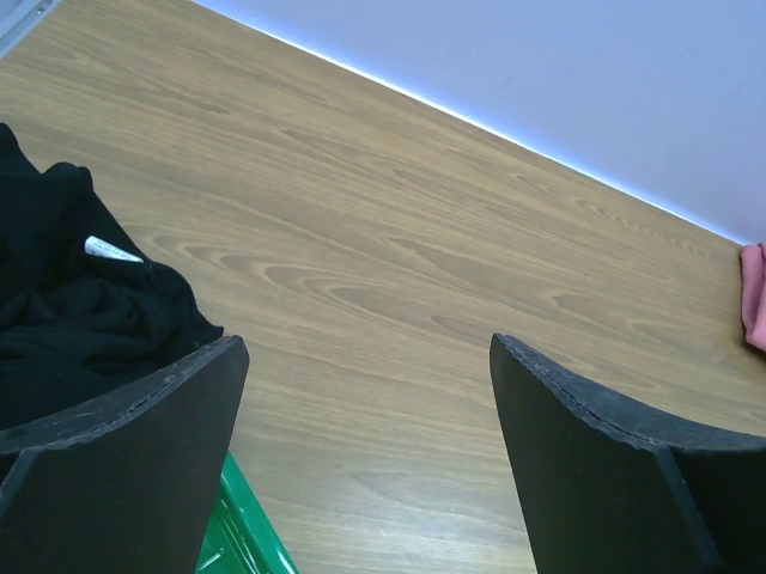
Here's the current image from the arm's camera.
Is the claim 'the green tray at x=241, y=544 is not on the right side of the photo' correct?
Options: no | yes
yes
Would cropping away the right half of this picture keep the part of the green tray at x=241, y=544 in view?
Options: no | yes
yes
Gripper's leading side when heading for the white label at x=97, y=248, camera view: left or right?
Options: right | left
left
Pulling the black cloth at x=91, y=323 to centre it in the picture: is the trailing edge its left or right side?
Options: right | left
left
